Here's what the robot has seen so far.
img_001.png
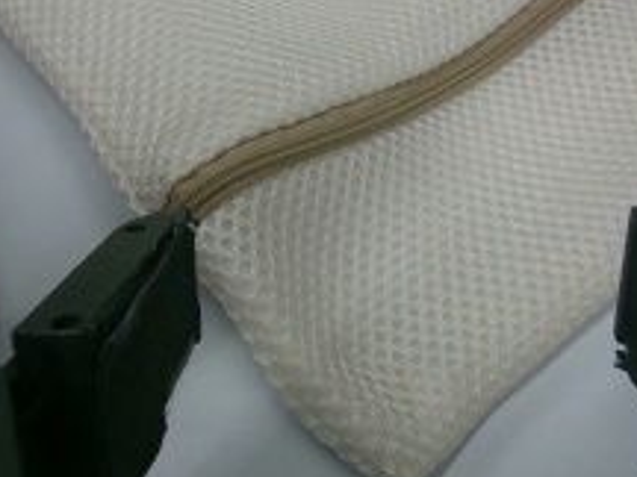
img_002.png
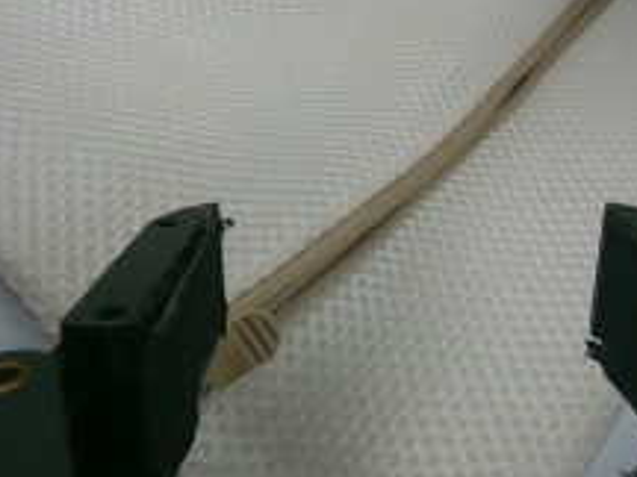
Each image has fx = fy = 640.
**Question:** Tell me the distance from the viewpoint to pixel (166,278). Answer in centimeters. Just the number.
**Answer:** 7.8

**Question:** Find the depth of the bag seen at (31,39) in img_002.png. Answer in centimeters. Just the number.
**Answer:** 19.9

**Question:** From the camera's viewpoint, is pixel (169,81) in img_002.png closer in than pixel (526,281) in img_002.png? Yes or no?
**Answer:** no

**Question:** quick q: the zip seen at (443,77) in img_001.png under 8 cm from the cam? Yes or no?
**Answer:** no

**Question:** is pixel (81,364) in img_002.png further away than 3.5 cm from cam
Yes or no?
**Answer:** yes

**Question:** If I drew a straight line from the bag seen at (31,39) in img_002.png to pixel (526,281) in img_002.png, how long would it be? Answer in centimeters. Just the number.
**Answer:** 16.4

